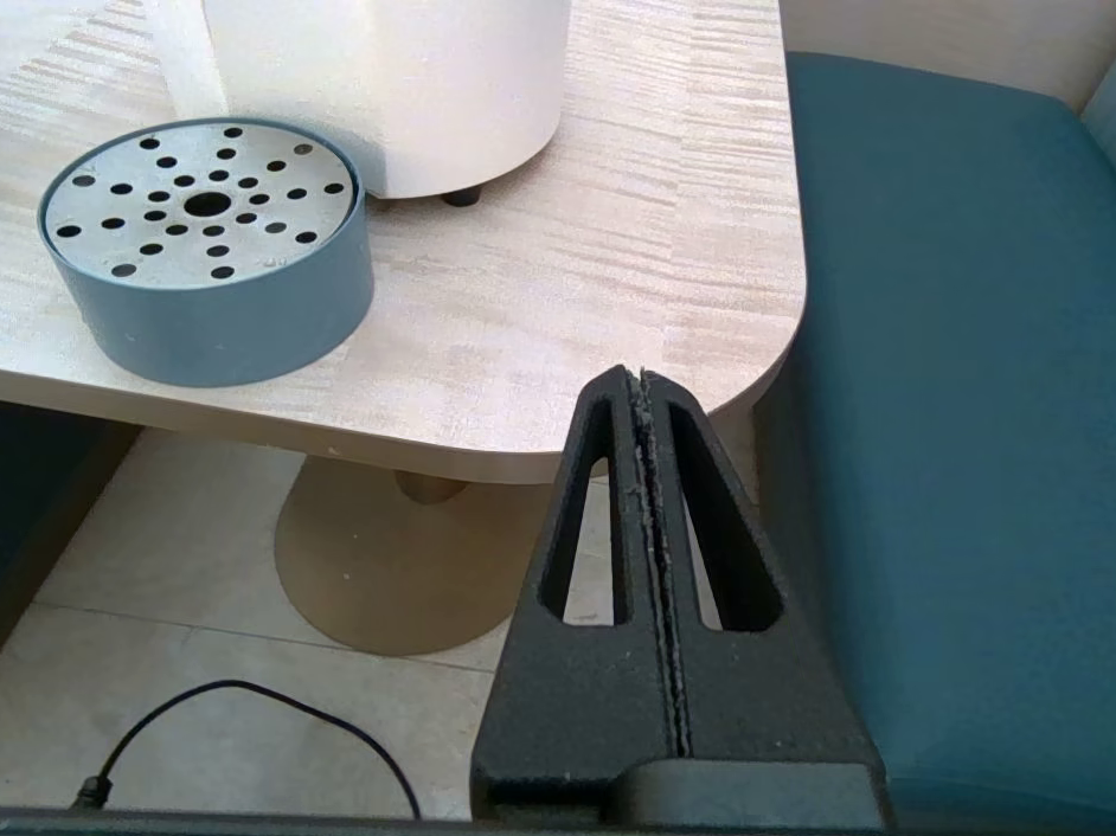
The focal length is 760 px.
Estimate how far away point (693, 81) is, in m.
0.51
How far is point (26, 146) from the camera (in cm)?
38.7
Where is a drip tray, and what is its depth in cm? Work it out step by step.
Pixel: (204, 249)
Endpoints: (62, 277), (365, 227)
Size in pixels = sqrt((365 - 62)**2 + (277 - 227)**2) = 307 px
Physical size ~ 10.7 cm
Depth = focal length * physical size / size in pixels = 760 * 10.7 / 307 = 26.5 cm
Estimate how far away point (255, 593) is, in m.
1.04
